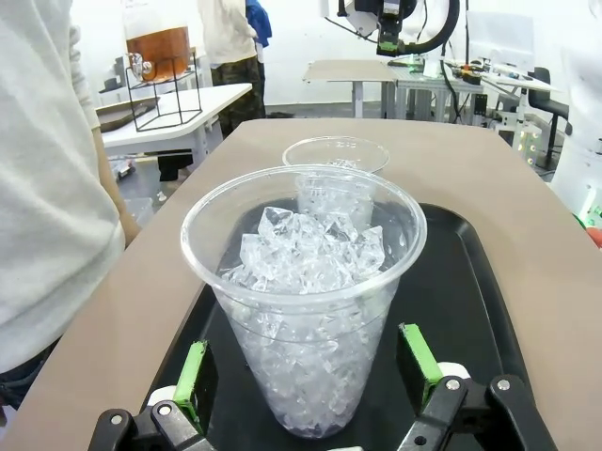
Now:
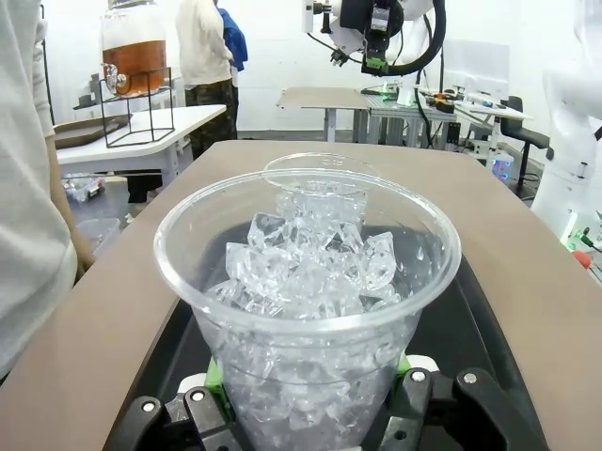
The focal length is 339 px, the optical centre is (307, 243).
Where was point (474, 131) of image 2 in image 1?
[502, 102]
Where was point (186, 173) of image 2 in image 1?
[215, 154]
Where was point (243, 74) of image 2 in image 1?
[268, 50]
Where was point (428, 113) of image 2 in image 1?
[455, 84]
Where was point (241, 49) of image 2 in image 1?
[264, 26]
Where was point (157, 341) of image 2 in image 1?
[191, 310]
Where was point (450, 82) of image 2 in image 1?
[475, 53]
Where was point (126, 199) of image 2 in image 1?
[157, 178]
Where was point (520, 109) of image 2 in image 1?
[547, 80]
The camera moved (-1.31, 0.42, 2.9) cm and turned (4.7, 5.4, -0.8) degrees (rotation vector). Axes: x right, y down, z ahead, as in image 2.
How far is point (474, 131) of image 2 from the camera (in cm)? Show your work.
Same point in image 1: (502, 102)
Lens distortion: too large to triangulate
Depth by eye ≈ 304.8 cm
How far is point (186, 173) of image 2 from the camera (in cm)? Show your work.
Same point in image 1: (215, 154)
Lens distortion: too large to triangulate
Depth by eye ≈ 55.1 cm
